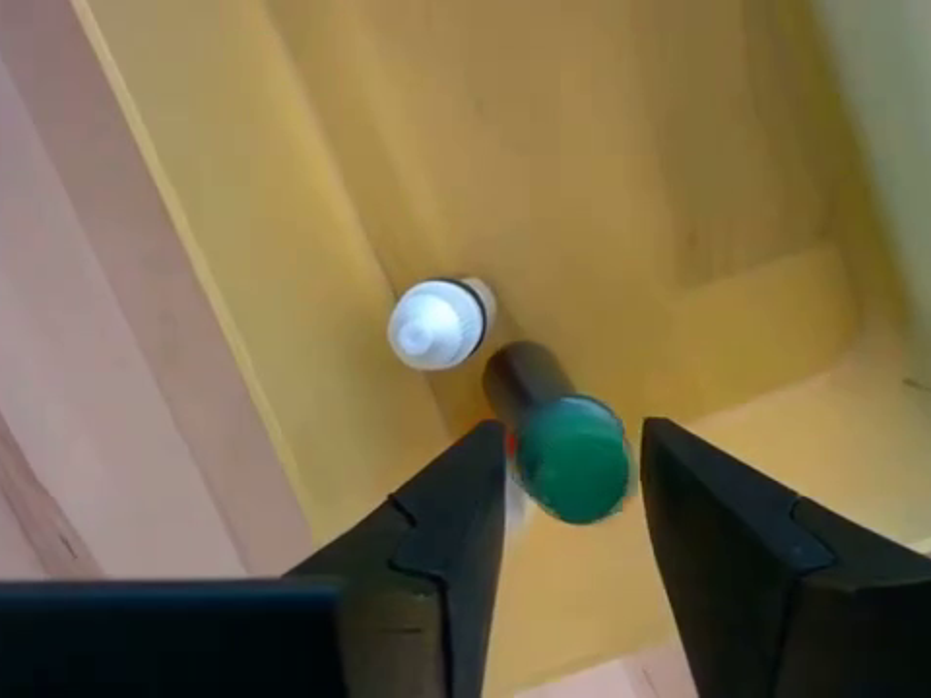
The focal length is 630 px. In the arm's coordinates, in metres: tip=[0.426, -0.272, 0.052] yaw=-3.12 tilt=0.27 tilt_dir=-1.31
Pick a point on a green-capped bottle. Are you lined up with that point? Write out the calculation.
Green-capped bottle: pixel (559, 437)
Where the gripper would land: (585, 457)
Error right in the image ≈ -0.005 m
Error up in the image ≈ 0.005 m
Image right, in the arm's axes = (cos(yaw), sin(yaw)) = (cos(-3.12), sin(-3.12)) = (-1.000, -0.022)
Image up, in the arm's axes = (-sin(yaw), cos(yaw)) = (0.022, -1.000)
Move = error right × image right + error up × image up = -0.005 × (-1.000, -0.022) + 0.005 × (0.022, -1.000) = (0.005, -0.005) m
New position = tip + move = (0.426, -0.272) + (0.005, -0.005) = (0.431, -0.277) m
Distance to move = √(0.005² + (-0.005)²) = 0.007 m
Lined up (within 0.02 m)? 0.007 < 0.02, so yes
